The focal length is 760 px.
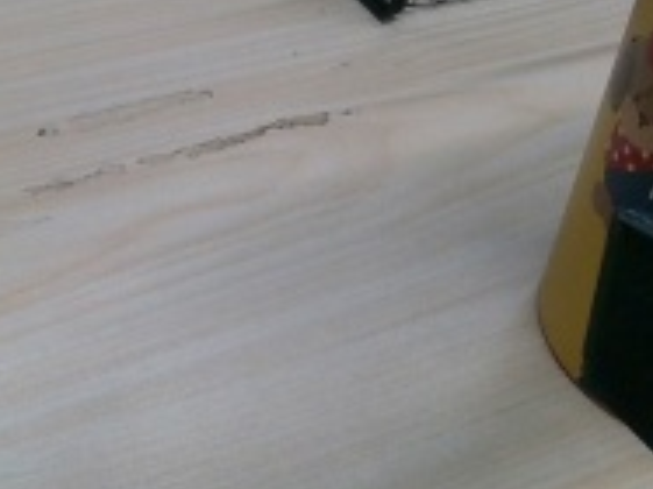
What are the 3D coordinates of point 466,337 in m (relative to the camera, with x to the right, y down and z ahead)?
(0.031, 0.021, 0.190)

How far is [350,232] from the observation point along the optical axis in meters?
0.208

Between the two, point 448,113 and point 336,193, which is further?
point 448,113

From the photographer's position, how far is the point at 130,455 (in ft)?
0.520

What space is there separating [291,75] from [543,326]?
0.114 metres

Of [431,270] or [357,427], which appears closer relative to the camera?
[357,427]

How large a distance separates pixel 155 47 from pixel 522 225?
13.2 centimetres

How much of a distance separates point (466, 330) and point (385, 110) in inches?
3.27

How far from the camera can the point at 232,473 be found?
159 mm

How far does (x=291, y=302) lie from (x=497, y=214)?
6.5 cm

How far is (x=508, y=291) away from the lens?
201 millimetres

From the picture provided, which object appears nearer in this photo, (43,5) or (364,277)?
(364,277)

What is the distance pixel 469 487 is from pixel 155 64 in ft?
0.530

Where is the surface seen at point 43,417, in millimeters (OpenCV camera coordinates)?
(-62, 38, 161)

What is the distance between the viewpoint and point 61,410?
0.162 meters

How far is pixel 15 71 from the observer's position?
23.8 centimetres

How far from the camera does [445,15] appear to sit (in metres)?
0.285

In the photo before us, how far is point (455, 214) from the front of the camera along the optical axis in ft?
0.713

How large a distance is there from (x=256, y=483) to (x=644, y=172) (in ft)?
0.304

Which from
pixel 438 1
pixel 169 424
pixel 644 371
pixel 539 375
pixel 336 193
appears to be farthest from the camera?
pixel 438 1

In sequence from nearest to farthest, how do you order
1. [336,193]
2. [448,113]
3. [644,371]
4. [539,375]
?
[644,371], [539,375], [336,193], [448,113]

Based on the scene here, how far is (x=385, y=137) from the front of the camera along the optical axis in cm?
23.6

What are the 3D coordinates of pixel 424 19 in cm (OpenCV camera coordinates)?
(3.4, -8.2, 28.1)
